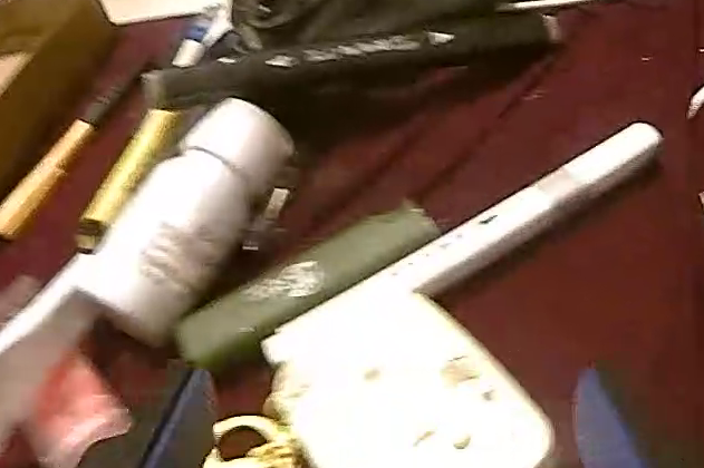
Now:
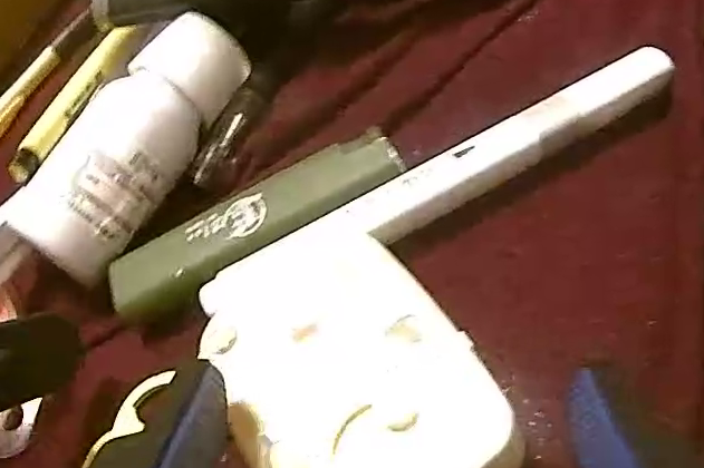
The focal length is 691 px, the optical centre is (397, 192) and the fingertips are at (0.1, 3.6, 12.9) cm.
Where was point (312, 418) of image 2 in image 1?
[380, 444]
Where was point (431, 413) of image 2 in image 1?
[480, 435]
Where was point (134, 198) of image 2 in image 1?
[197, 264]
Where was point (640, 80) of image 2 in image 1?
[634, 152]
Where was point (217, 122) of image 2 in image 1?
[264, 194]
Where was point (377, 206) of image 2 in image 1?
[418, 267]
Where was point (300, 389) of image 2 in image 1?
[367, 421]
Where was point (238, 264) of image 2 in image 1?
[296, 319]
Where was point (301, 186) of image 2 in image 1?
[349, 251]
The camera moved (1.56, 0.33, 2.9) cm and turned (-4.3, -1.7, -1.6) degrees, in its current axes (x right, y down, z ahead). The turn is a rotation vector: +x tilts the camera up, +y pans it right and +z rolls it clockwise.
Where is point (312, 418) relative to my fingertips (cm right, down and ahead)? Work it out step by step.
Same point in image 1: (380, 444)
Lens distortion: small
Without the rotation = (380, 444) rotated by (4.3, 1.7, 1.6) degrees = (395, 386)
Disparity in x = 395 − 312 = 83 px
Pixels from centre = 395 − 397 = -2 px
Depth = (focal length × move right − pixels from centre × move ahead) ÷ disparity = (691 × 1.56 − (-2) × 2.9) ÷ 83 = (1077.96 − (-5.8)) ÷ 83 = 1083.76 ÷ 83 = 13.1 cm
Right of the camera ≈ -1.7 cm
Down from the camera ≈ 4.5 cm
Offset = (right, down, depth) − fingertips = (-1.7, 4.5, 13.1) − (0.1, 3.6, 12.9) = (-1.8, 0.9, 0.2) cm
Between the fingers? yes
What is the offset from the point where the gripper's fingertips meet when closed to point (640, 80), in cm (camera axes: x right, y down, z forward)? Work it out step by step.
Same point in image 1: (634, 152)
Lens distortion: too large to triangulate
Estimated depth ≈ 16.4 cm
Right of the camera ≈ 6.1 cm
Down from the camera ≈ -2.8 cm
Offset = (right, down, depth) − fingertips = (6.1, -2.8, 16.4) − (0.1, 3.6, 12.9) = (6.0, -6.4, 3.5) cm
Between the fingers? no
